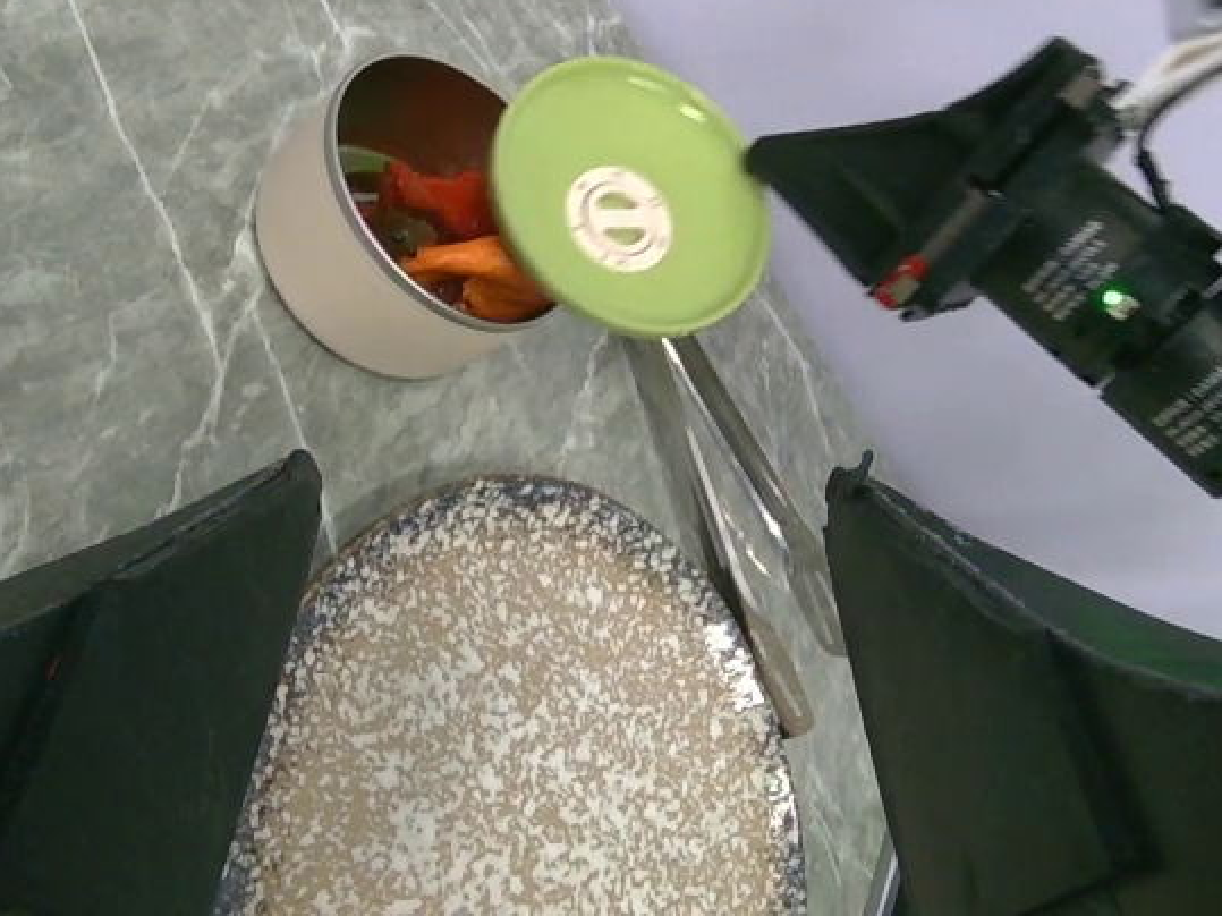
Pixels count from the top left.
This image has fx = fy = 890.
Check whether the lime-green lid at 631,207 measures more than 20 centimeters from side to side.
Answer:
Nope
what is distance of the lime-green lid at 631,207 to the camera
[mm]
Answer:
337 millimeters
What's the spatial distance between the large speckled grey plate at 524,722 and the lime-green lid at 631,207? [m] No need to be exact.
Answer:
0.20 meters
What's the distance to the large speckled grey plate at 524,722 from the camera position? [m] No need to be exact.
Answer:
0.34 meters
